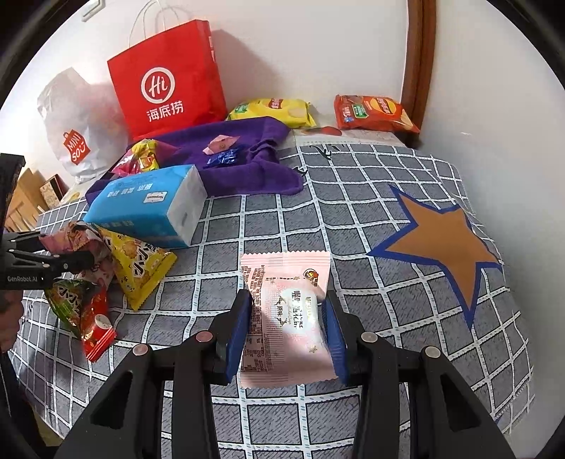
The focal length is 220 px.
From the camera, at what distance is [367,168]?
292mm

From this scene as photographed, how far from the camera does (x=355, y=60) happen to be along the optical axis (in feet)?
1.197

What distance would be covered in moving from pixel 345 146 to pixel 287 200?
0.525 feet

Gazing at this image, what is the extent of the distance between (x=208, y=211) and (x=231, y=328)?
7.78 inches

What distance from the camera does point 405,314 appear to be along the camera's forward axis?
15.0 centimetres

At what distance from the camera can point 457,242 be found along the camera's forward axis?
0.195m

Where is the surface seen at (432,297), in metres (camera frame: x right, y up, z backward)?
(0.128, -0.050, -0.156)

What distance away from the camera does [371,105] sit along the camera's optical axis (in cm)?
39.9

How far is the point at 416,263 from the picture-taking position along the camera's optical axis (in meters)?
0.183

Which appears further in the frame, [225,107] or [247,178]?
[225,107]

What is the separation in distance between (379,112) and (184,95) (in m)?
0.415

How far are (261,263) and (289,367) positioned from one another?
61 millimetres

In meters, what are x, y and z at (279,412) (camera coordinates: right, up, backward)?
(-0.005, -0.119, -0.116)

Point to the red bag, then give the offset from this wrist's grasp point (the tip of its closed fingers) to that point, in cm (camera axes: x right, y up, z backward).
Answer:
(166, 85), offset (-24.2, 34.7, -17.2)

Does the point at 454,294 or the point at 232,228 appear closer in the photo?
the point at 454,294

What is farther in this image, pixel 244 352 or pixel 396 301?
pixel 396 301

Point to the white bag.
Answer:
(78, 145)

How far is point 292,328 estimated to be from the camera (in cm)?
9.9

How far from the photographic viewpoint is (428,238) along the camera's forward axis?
20.2cm

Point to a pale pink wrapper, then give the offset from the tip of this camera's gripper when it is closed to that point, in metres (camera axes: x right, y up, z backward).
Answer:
(286, 311), offset (-0.001, 0.002, 0.026)
